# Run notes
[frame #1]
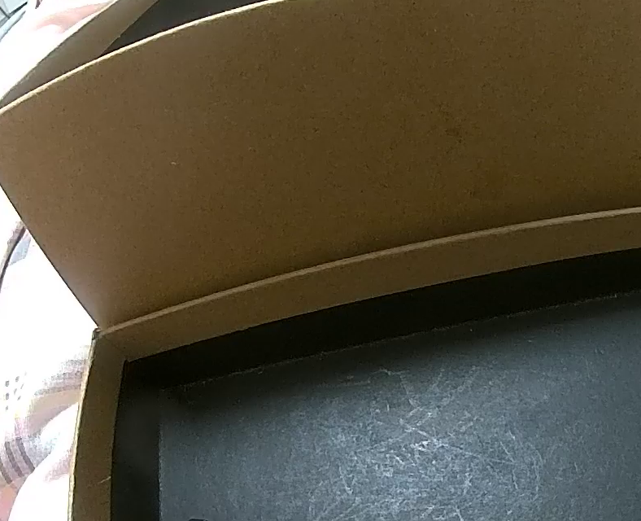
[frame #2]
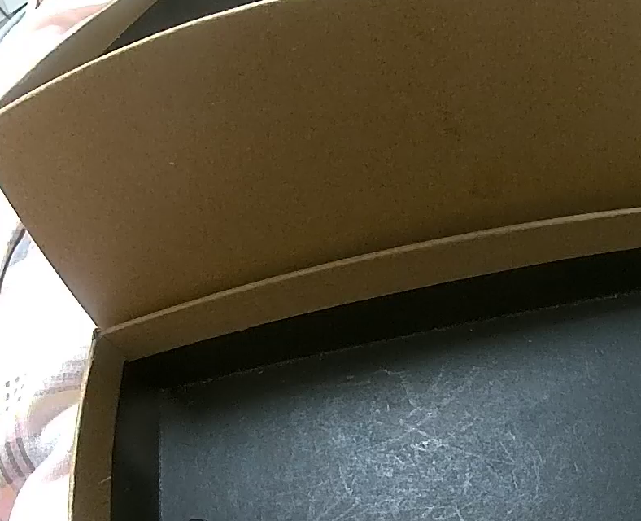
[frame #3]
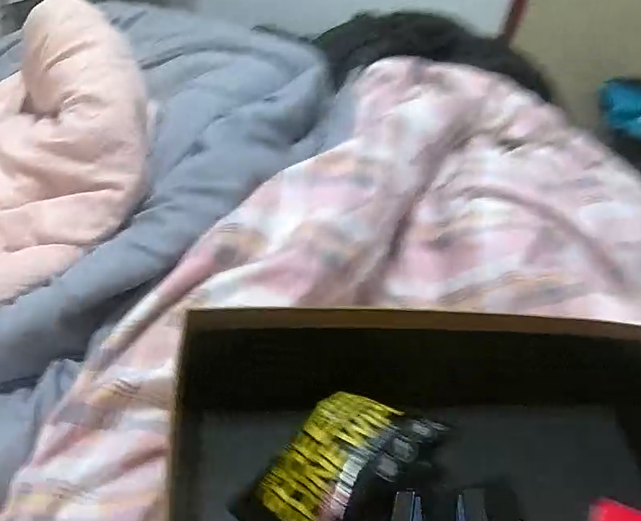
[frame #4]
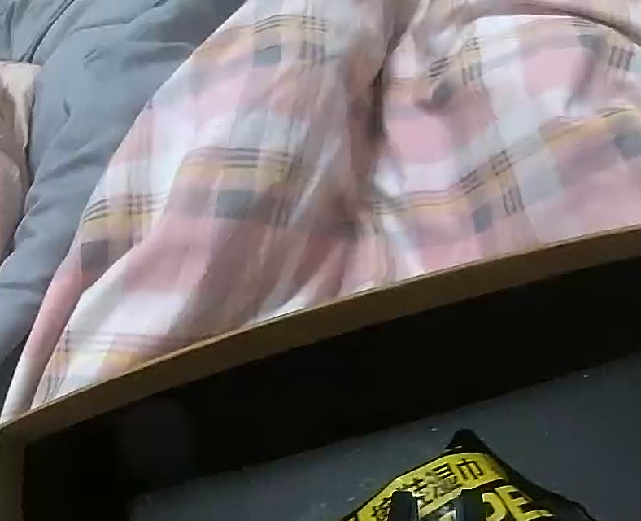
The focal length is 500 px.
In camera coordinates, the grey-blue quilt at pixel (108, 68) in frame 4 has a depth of 0.342 m.
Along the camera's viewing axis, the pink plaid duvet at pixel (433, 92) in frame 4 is 0.307 m out.
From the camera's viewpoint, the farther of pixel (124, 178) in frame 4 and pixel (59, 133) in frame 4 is pixel (59, 133) in frame 4.
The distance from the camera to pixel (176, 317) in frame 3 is 0.327 m.
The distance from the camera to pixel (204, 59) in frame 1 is 0.085 m.
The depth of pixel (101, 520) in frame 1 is 0.102 m.
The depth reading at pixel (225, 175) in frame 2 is 0.104 m.
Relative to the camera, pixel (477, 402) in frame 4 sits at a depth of 0.186 m.
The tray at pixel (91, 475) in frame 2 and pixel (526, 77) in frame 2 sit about 0.132 m from each other.
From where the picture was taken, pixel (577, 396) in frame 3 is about 0.331 m away.
